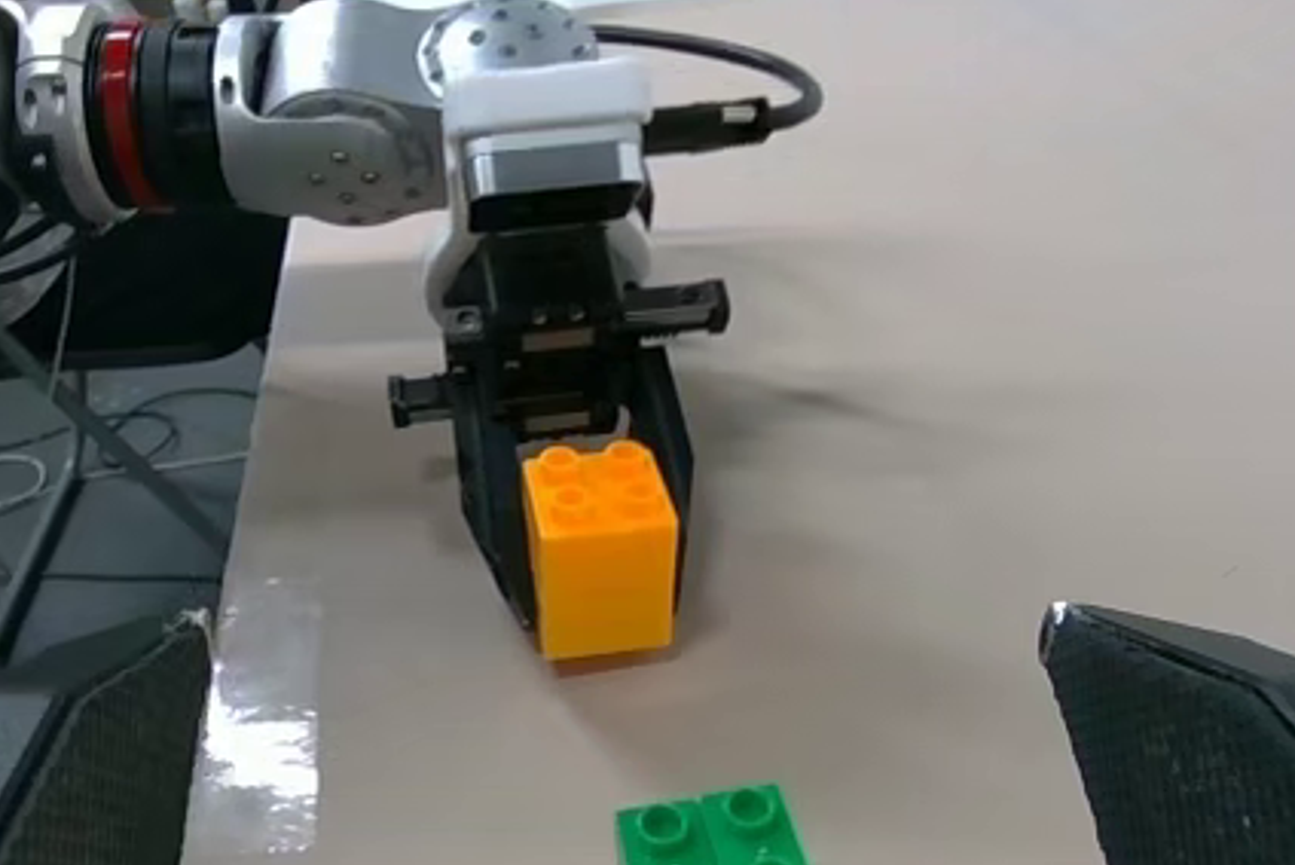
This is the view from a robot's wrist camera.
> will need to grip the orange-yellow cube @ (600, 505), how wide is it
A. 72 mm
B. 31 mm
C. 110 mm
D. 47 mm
B
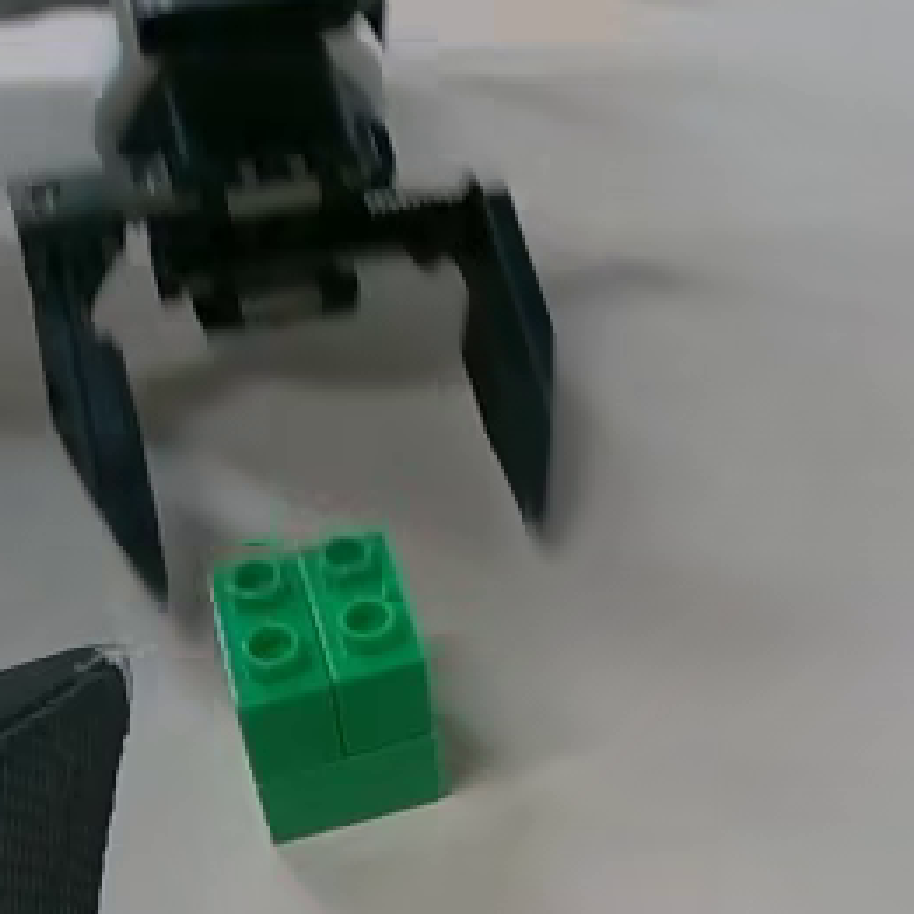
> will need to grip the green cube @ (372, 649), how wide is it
14 mm
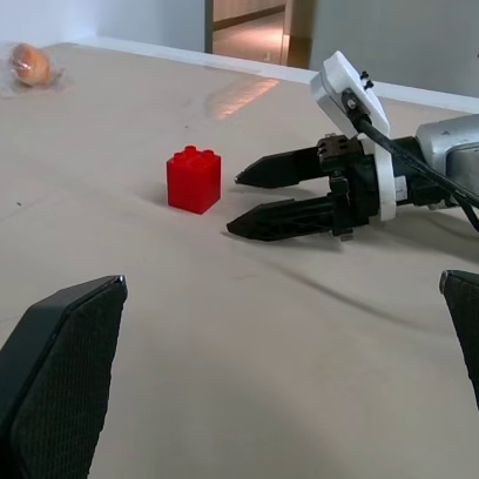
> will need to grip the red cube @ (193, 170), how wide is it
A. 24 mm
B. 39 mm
B
